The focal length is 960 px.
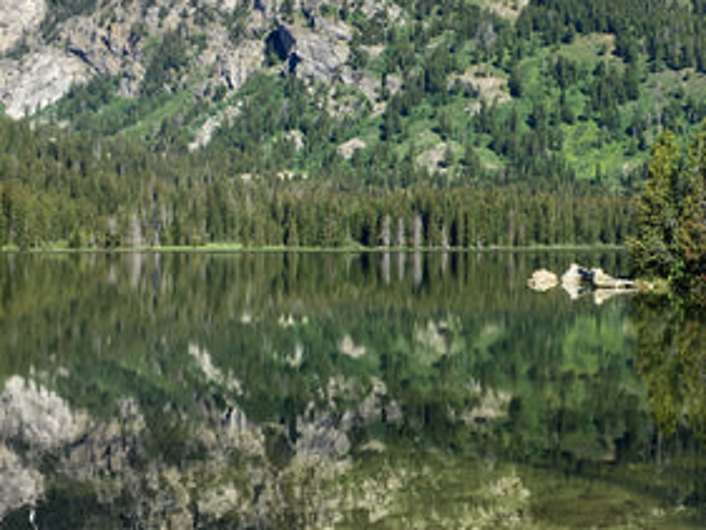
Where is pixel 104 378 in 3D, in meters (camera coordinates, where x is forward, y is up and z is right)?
(38.32, -4.23, -9.14)

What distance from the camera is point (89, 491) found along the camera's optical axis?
21.8 m

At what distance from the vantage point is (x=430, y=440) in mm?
25515

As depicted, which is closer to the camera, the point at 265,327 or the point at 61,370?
the point at 61,370

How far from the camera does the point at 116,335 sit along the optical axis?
53.7 metres

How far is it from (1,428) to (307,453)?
9645mm

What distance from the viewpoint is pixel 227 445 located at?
2589 centimetres

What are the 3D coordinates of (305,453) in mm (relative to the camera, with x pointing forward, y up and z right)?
(24404, -4651, -1099)

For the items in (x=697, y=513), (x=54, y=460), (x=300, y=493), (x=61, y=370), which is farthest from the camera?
(x=61, y=370)

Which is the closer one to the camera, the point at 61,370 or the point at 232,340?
the point at 61,370

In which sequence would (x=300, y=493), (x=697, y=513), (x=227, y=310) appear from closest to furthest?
1. (x=697, y=513)
2. (x=300, y=493)
3. (x=227, y=310)

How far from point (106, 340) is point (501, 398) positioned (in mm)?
25648

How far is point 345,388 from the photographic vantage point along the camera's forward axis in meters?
35.0

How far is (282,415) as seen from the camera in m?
29.8

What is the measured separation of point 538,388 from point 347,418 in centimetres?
797

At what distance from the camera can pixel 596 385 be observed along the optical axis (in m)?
33.3

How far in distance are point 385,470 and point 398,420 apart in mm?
6677

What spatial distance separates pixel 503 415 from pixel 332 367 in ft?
42.2

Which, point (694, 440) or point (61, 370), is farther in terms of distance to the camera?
point (61, 370)

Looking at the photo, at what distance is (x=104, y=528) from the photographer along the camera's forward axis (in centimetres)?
1889

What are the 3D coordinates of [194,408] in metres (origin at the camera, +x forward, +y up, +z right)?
(31.84, -4.52, -4.87)

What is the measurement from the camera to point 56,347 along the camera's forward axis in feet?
155

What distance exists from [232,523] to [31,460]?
829 centimetres
